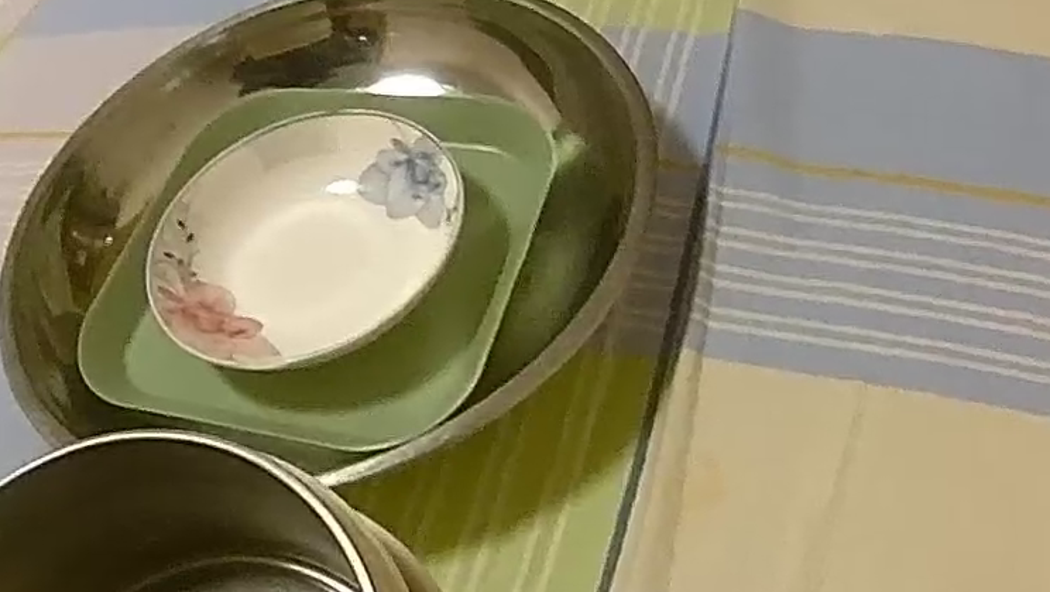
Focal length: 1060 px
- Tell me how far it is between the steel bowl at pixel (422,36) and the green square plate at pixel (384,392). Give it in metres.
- 0.138 m
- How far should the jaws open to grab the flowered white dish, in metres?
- 0.104 m
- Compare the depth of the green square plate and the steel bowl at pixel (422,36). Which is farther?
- the steel bowl
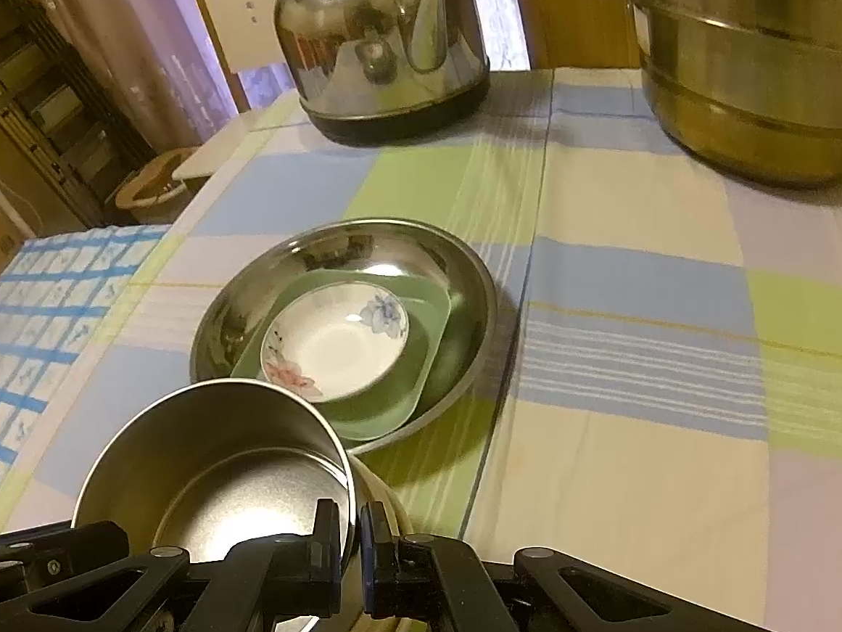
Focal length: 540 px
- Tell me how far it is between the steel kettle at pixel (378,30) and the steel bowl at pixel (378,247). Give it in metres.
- 0.244 m
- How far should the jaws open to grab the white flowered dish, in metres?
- 0.104 m
